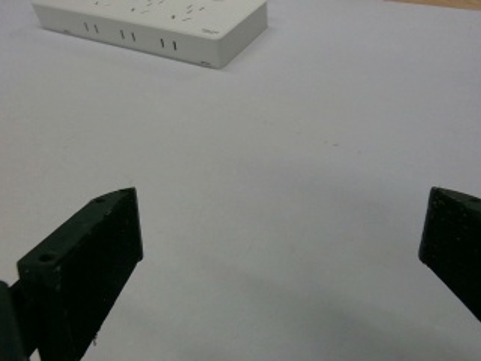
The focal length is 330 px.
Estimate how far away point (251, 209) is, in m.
0.164
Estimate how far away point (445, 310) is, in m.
0.127
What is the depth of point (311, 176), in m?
0.177
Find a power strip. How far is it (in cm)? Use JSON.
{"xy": [199, 32], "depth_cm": 24.8}
